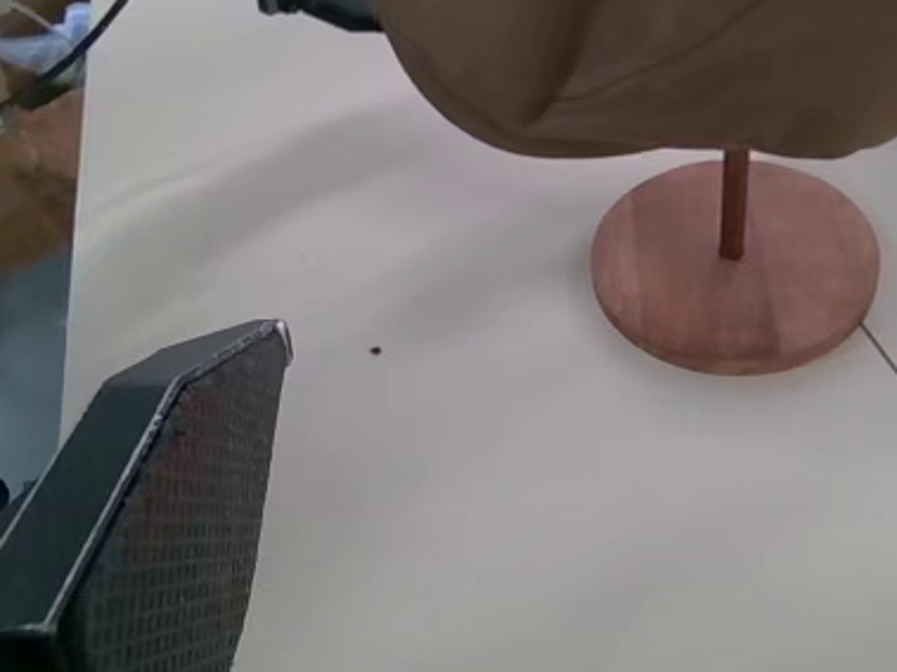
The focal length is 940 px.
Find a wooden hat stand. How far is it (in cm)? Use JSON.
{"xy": [734, 266], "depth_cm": 45.9}
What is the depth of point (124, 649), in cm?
6.4
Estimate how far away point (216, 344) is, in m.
0.09
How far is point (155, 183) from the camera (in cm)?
59.4
